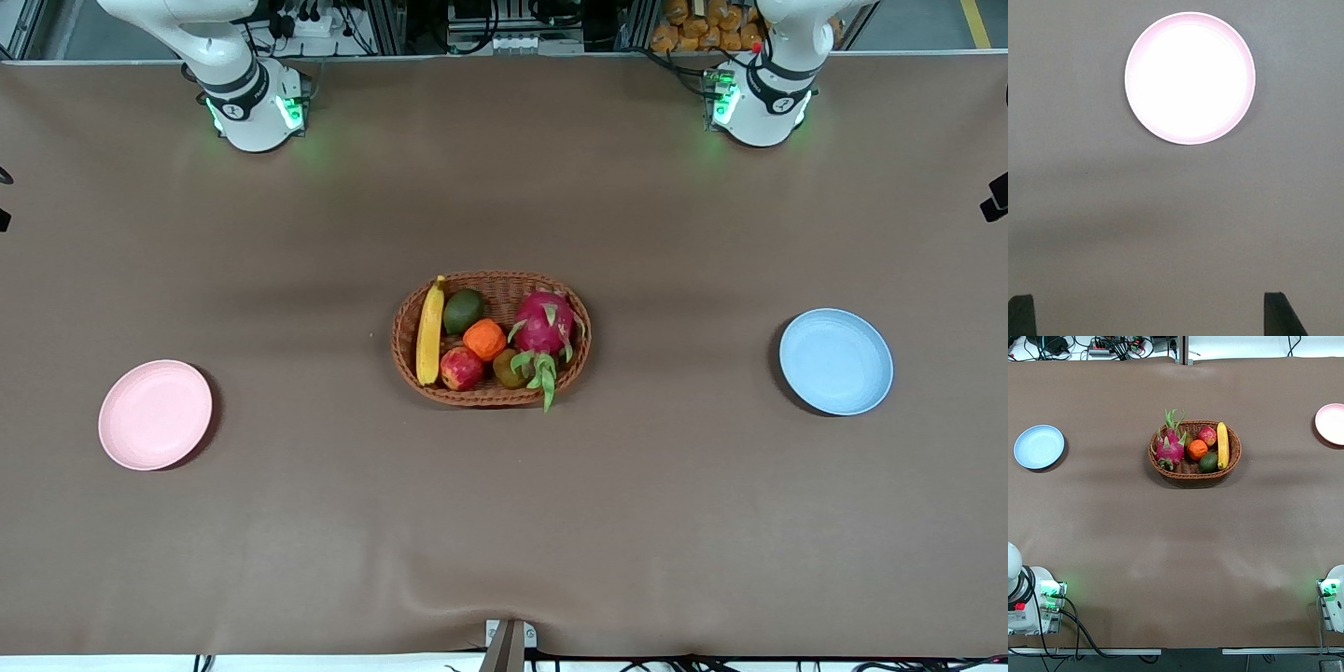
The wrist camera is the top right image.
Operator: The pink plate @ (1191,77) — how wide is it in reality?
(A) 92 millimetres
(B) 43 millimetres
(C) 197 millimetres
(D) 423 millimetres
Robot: (C) 197 millimetres
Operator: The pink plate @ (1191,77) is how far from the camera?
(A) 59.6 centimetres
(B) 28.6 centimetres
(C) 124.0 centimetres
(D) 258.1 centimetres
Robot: (A) 59.6 centimetres
